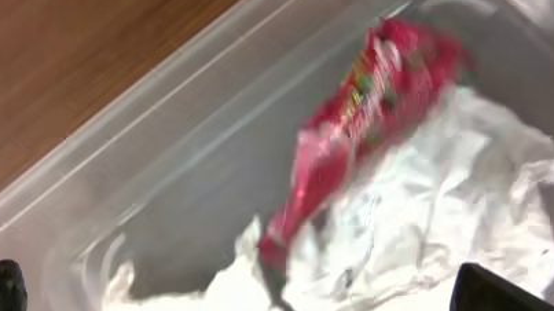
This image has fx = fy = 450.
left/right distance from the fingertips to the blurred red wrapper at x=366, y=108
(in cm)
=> 5.6 centimeters right
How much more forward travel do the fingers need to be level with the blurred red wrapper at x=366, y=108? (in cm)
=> 11.0 centimeters
